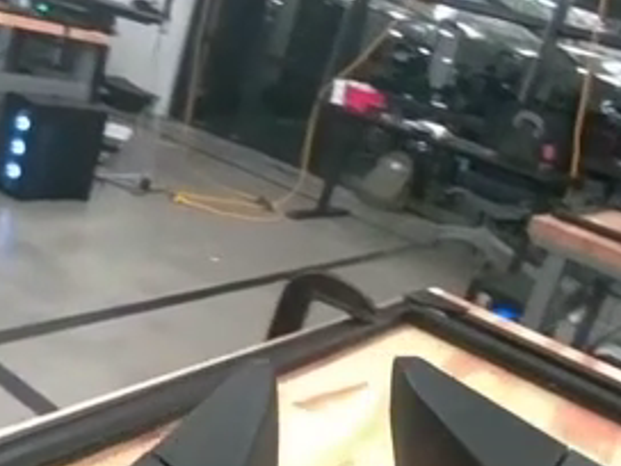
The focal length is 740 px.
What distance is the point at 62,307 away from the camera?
8.606 feet

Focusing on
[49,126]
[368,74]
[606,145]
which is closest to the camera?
[49,126]

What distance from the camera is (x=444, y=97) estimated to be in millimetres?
5098

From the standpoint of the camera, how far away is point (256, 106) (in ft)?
18.295

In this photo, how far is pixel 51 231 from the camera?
10.882 ft

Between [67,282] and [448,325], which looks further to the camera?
[67,282]

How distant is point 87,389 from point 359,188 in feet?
11.459

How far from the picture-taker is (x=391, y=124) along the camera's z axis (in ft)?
15.869

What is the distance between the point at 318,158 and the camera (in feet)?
17.600

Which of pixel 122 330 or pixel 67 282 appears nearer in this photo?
pixel 122 330

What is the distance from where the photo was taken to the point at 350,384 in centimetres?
62.1

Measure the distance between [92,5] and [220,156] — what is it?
1.757 meters

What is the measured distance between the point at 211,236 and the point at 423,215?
188.4cm

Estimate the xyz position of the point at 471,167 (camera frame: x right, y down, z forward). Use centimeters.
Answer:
(105.5, -42.6, 496.9)

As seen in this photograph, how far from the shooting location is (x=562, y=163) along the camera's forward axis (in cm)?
484.4

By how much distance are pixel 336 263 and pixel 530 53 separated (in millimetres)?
2062

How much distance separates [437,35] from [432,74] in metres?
0.262

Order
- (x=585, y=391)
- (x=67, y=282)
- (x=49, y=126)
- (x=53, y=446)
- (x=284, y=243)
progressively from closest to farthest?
1. (x=53, y=446)
2. (x=585, y=391)
3. (x=67, y=282)
4. (x=49, y=126)
5. (x=284, y=243)

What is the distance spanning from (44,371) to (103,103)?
2104mm

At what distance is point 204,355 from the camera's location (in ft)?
8.562

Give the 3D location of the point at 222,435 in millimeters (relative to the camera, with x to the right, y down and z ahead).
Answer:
(-9, 21, 77)

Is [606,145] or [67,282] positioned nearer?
[67,282]

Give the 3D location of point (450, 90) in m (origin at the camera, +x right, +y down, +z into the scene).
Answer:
(0.941, -0.961, 5.098)
